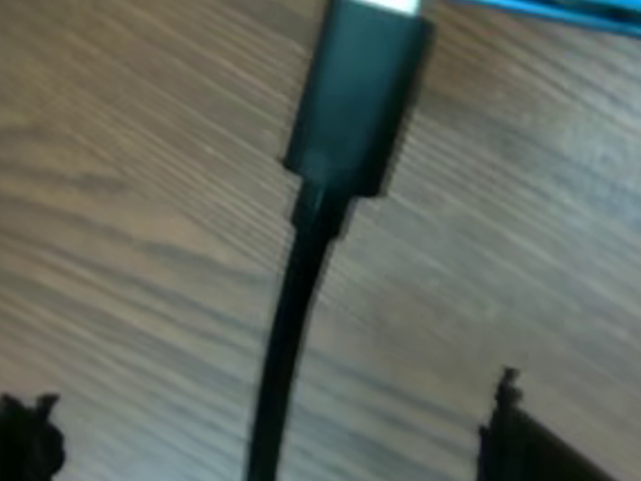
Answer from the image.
[request] From where this photo was taken, how far away is point (192, 340), in centimetres? A rough figure will do. Write numbers in words.
[reply] twenty-nine centimetres
[request] Which is the closer of the two, point (351, 14) or point (7, 378)?
[reply] point (351, 14)
[request] At what distance from the camera does point (396, 201) appear, in centimetres? A rough figure will do. Write numbers in words.
[reply] twenty-seven centimetres
[request] Judge whether point (612, 273) lies more than 50 centimetres away from the camera.
[reply] no
[request] Point (437, 470) — depth, in centimetres? A rough figure will do. Write numbers in words.
[reply] twenty-seven centimetres
[request] Can you tell how far point (142, 79) is from the camera, in centimetres? A rough figure will do. Write numbers in words.
[reply] twenty-nine centimetres
